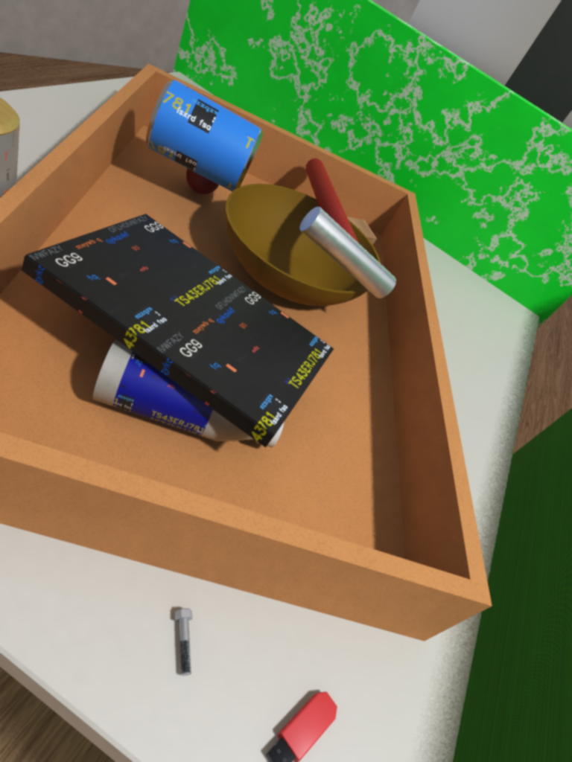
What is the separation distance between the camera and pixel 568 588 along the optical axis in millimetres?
607

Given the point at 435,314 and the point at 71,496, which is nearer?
the point at 71,496

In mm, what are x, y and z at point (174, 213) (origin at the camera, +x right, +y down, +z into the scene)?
(-130, -195, 605)

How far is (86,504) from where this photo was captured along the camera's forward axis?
0.954 ft

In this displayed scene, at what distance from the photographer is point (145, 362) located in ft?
1.24

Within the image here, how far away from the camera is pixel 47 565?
1.022 ft

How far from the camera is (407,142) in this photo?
2.607ft

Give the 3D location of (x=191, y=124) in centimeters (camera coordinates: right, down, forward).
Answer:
(-9.7, -26.4, 53.5)

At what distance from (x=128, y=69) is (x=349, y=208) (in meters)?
2.97

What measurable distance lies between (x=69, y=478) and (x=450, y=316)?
579mm

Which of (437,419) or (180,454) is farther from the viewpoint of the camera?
(437,419)

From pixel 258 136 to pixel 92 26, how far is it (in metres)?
2.94

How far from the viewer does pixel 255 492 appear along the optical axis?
1.315 feet

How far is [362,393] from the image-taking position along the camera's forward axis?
1.738 ft

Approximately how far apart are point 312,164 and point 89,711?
0.63 m

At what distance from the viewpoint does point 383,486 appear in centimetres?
45.9

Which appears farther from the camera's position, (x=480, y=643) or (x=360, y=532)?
(x=480, y=643)

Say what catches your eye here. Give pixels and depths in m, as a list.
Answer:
- book (186, 320): 0.402 m
- bowl (287, 246): 0.646 m
